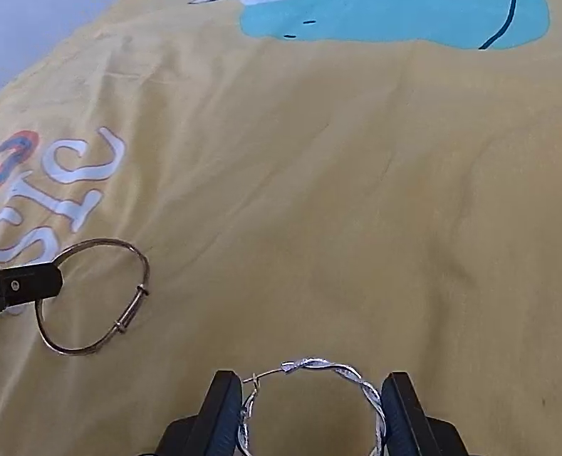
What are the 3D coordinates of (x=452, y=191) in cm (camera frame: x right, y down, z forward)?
(8.2, -1.9, 20.0)

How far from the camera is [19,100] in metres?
0.545

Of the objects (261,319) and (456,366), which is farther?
(261,319)

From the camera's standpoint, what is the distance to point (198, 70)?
377mm

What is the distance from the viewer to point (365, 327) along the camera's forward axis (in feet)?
0.558

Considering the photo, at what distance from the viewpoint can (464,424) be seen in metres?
0.132

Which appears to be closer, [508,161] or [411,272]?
[411,272]

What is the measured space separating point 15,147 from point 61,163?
0.416 ft

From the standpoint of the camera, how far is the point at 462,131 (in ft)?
0.738

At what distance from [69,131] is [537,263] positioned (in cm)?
38.7

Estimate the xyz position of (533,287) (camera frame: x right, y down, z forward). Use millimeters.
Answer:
(102, 23, 157)

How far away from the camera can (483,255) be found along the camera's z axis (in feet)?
0.570

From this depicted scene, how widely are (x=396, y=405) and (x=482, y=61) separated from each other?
0.261 m

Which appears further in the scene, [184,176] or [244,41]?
[244,41]

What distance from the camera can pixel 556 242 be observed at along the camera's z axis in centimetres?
16.6

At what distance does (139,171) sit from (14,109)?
379mm

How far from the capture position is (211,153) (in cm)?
28.6

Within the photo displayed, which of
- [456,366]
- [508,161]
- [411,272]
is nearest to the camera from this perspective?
[456,366]

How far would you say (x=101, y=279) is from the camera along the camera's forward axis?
0.236 metres

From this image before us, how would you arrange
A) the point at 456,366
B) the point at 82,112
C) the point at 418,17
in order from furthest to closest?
1. the point at 82,112
2. the point at 418,17
3. the point at 456,366

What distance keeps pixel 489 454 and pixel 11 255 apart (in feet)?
1.028

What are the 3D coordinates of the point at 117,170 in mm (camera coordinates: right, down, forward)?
(-119, -44, 304)

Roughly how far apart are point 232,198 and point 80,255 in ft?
0.340
